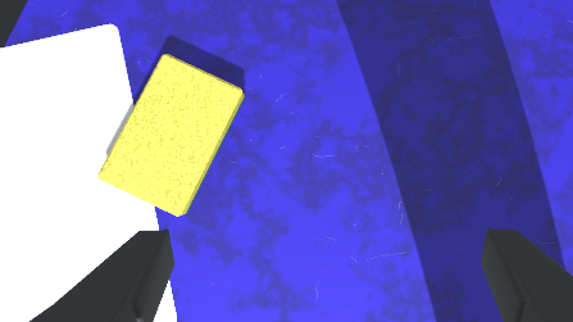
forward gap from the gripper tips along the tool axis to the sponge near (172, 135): 9.7 in
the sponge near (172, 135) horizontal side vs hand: left
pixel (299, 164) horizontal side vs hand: left
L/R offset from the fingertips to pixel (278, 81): left: 1.6 in
